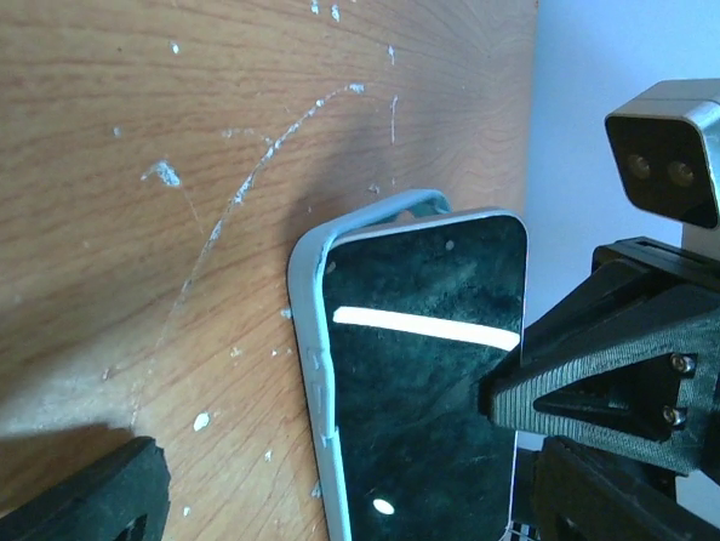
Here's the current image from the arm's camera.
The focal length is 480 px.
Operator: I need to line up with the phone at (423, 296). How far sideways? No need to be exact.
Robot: 2 cm to the right to line up with the phone at (423, 296).
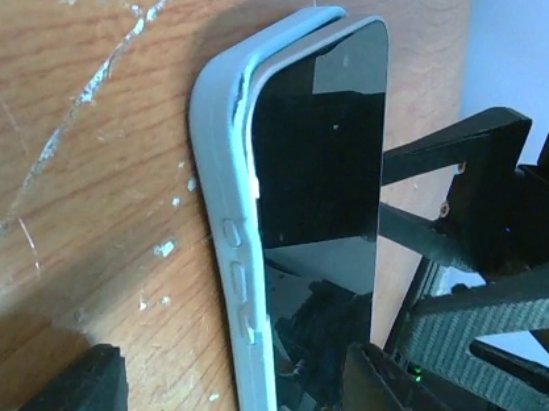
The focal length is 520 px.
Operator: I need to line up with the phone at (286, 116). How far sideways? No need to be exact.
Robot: 1 cm to the right to line up with the phone at (286, 116).
